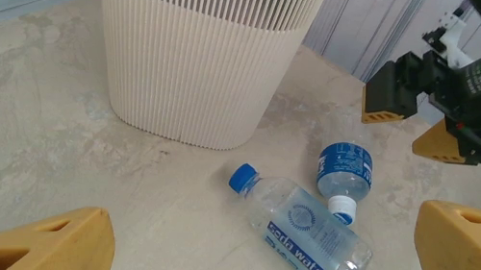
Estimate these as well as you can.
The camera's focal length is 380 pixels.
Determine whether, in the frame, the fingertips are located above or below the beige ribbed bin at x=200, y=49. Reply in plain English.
The fingertips appear below the beige ribbed bin at x=200, y=49 in the frame.
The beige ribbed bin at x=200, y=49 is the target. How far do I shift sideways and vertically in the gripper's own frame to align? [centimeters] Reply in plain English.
To line the gripper up with the beige ribbed bin at x=200, y=49 in its own frame, it should move 5.8 cm left and 5.7 cm down.
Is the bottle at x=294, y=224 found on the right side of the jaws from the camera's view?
yes
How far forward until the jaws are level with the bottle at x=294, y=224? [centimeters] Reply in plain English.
The along-axis distance from the fingertips to the bottle at x=294, y=224 works out to 20.3 cm.
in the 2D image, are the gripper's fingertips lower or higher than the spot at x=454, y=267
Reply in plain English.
The gripper's fingertips are higher in the 2D image.
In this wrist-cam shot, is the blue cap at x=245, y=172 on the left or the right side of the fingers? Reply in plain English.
The side of the gripper that the blue cap at x=245, y=172 is on is the left.
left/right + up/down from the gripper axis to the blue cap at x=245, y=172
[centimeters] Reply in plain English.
To center the blue cap at x=245, y=172 on the tool axis, the gripper moves 1.6 cm left and 19.9 cm down.
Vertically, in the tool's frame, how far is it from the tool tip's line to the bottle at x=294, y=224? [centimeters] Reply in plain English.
On the wrist cam picture, the bottle at x=294, y=224 is away from where the fingers aim, vertically, by 21.7 cm down.
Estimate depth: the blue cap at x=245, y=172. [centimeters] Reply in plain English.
The camera sees the blue cap at x=245, y=172 at a depth of 41.6 cm.
